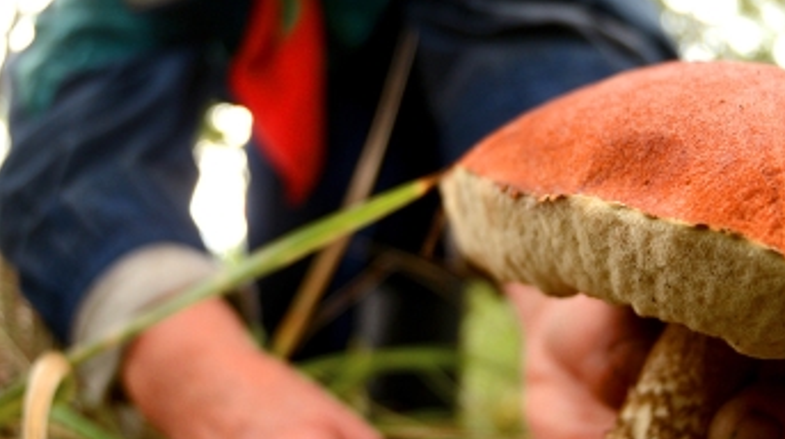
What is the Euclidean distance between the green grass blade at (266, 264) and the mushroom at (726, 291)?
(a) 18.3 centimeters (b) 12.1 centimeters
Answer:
(a)
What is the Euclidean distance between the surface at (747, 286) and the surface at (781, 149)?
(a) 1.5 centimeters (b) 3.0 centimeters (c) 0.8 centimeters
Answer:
(b)
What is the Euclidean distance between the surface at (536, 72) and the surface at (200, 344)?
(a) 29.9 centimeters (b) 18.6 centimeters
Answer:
(b)
